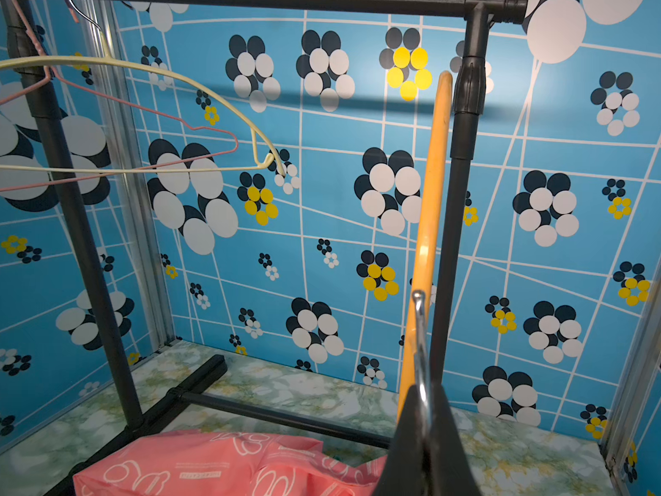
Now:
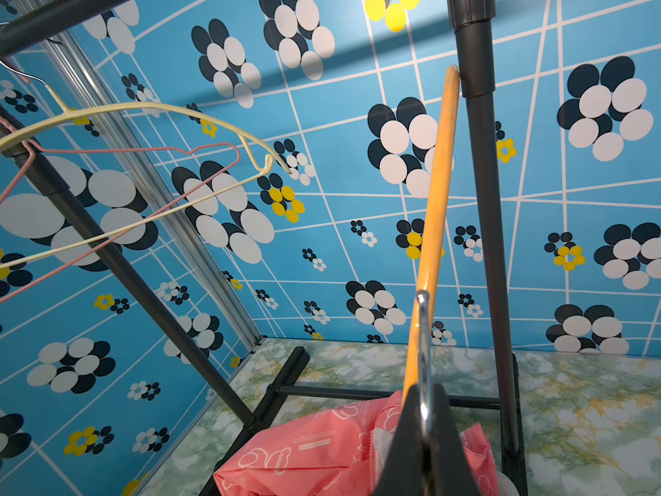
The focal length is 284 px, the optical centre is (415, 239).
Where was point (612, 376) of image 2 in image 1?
[522, 443]
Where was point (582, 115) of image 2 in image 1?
[531, 206]
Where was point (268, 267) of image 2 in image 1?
[215, 262]
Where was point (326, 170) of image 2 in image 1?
[311, 186]
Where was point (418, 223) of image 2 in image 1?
[382, 257]
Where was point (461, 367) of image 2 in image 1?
[386, 409]
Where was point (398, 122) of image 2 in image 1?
[388, 167]
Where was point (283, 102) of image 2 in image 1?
[292, 118]
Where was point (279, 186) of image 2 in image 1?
[260, 187]
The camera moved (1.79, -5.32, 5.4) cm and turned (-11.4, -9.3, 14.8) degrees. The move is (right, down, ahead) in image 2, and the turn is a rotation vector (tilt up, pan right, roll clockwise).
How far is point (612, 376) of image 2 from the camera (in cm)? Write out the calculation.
Same point in image 1: (522, 443)
Lens distortion: small, but non-square pixels can throw off triangulation
Depth: about 57.0 cm
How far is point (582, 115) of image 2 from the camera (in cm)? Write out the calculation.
Same point in image 1: (531, 206)
Lens distortion: small, but non-square pixels can throw off triangulation
Depth: about 43.8 cm
